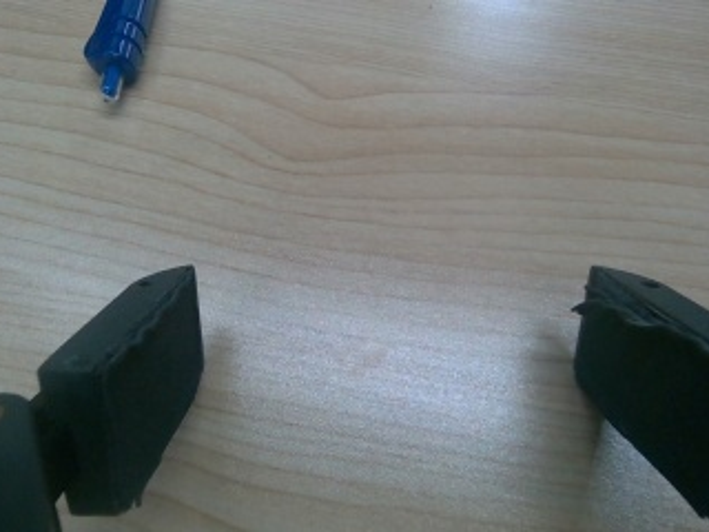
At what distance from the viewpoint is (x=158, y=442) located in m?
0.07

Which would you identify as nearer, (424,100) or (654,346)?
(654,346)

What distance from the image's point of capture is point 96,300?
10.9 centimetres

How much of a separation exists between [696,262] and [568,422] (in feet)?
0.18

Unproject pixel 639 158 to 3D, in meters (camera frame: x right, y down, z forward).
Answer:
(0.077, -0.029, 0.131)

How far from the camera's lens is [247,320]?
0.11m

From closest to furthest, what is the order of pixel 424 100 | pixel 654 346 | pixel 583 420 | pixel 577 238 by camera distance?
1. pixel 654 346
2. pixel 583 420
3. pixel 577 238
4. pixel 424 100

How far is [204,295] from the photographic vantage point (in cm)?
11.0

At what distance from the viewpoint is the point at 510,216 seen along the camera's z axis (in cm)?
12.1

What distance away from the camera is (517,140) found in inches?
5.23

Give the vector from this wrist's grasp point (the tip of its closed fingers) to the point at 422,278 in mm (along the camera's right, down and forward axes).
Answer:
(9, -6, 0)

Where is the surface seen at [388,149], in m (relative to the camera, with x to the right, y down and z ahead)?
(0.009, -0.032, 0.131)

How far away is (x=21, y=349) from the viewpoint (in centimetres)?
10.3

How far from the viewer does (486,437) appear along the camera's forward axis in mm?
96

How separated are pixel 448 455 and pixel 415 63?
11.2 centimetres

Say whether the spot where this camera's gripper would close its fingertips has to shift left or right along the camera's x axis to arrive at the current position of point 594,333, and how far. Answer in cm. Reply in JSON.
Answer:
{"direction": "right", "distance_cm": 3.5}

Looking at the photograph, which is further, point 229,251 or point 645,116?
point 645,116

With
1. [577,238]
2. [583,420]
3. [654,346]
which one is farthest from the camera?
[577,238]

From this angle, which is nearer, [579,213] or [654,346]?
[654,346]

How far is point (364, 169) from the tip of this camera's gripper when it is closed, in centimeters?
3.7

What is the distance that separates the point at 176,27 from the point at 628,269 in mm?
151

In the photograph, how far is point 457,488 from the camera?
0.09 m

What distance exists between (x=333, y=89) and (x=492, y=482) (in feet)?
0.36

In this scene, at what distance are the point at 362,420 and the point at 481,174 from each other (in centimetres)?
7.1

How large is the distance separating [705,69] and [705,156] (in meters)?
0.04

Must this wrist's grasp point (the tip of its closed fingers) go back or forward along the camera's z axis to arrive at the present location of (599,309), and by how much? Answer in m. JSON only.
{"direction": "back", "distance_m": 0.031}

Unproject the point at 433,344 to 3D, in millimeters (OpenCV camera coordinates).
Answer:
(17, 17, 105)
